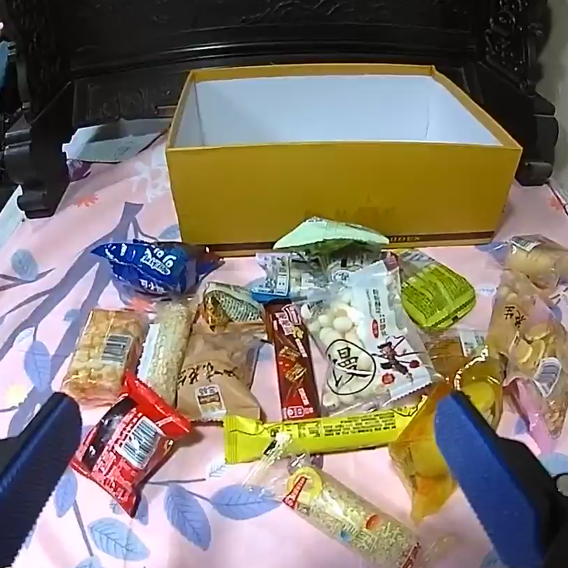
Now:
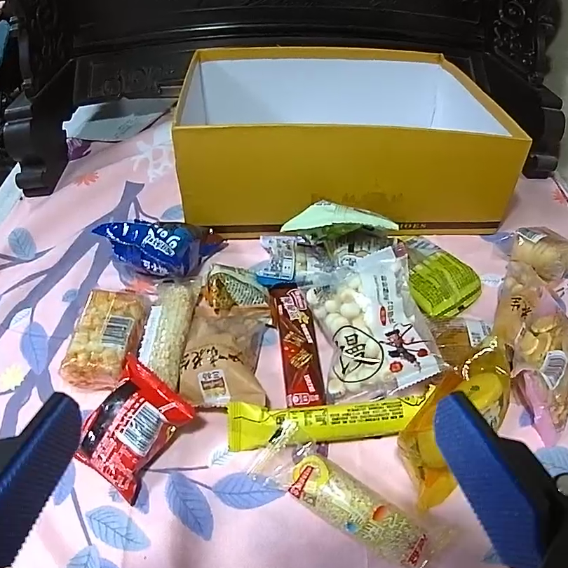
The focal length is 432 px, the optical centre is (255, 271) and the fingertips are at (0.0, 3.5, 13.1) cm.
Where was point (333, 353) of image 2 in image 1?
[327, 367]
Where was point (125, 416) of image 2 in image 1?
[123, 431]
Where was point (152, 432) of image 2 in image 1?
[150, 446]
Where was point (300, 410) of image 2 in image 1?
[294, 423]
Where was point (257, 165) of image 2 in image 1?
[250, 184]
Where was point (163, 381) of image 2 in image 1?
[160, 396]
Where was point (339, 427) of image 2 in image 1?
[332, 439]
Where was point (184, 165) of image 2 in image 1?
[179, 186]
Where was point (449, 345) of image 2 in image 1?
[442, 356]
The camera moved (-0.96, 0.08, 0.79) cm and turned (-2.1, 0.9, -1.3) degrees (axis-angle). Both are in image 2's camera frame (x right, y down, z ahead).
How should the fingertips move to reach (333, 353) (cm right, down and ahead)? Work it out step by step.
Same point in image 1: (327, 367)
Lens distortion: small
Without the rotation = (327, 367) rotated by (2.1, -0.9, 1.3) degrees = (318, 352)
Shift in x = 318 - 333 = -15 px
Pixels from centre = 318 - 255 = 63 px
Depth = (focal length × move right - pixels from centre × move ahead) / shift = (432 × (-0.96) - 63 × 0.79) / (-15) = (-414.72 - 49.77) / (-15) = -464.49 / (-15) = 31.0 cm
Right of the camera ≈ 5.7 cm
Down from the camera ≈ 6.1 cm
From the fingertips = (right, down, depth) - fingertips = (5.7, 6.1, 31.0) - (0.0, 3.5, 13.1) = (5.7, 2.6, 17.9) cm
If I closed now, would that point be between the fingertips? no
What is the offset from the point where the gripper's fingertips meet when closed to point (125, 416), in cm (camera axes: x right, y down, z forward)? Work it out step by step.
Same point in image 1: (123, 431)
Lens distortion: too large to triangulate
Estimated depth ≈ 25.0 cm
Right of the camera ≈ -8.1 cm
Down from the camera ≈ 9.1 cm
From the fingertips = (right, down, depth) - fingertips = (-8.1, 9.1, 25.0) - (0.0, 3.5, 13.1) = (-8.1, 5.6, 11.9) cm
If I closed now, would that point be between the fingertips? no
